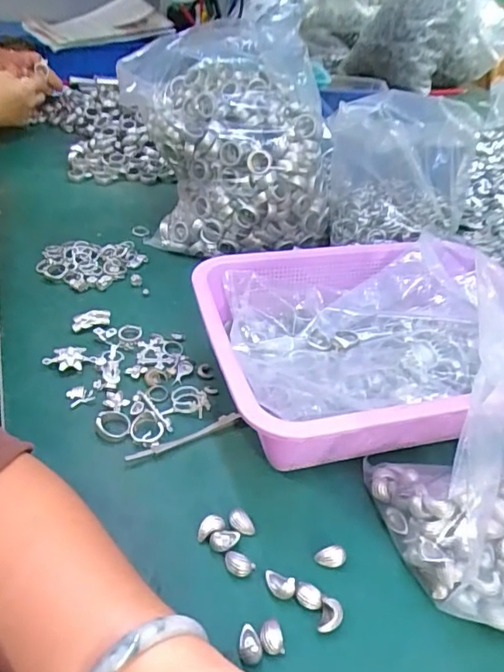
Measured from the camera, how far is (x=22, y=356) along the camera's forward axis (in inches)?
18.36

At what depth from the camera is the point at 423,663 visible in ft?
1.012

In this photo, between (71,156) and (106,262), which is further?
(71,156)

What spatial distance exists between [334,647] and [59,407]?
0.890 ft

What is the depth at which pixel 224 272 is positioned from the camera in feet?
1.558

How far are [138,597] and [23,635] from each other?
53 millimetres

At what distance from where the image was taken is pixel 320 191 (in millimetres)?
601

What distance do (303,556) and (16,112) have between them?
0.796 m

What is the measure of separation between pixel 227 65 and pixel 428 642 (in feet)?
1.790

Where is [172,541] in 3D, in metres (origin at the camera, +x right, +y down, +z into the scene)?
(-0.053, 0.136, 0.349)

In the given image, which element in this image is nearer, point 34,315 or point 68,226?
point 34,315

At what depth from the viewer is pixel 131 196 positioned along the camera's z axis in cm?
75.0

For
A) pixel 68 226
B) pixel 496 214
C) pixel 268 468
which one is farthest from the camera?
pixel 496 214

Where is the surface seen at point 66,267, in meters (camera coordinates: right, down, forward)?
(-0.207, -0.076, 0.581)

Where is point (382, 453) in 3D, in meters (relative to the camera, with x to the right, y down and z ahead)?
(0.102, 0.092, 0.415)

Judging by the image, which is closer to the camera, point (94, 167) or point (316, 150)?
point (316, 150)

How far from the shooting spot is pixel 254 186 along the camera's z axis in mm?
563

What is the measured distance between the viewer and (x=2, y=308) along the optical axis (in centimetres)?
51.8

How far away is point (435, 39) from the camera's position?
125.5 cm

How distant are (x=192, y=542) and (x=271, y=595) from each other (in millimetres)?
61

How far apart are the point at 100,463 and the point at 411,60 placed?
120.8 centimetres

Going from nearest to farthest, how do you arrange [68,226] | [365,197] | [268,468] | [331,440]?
1. [331,440]
2. [268,468]
3. [365,197]
4. [68,226]

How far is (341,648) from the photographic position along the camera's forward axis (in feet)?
1.009
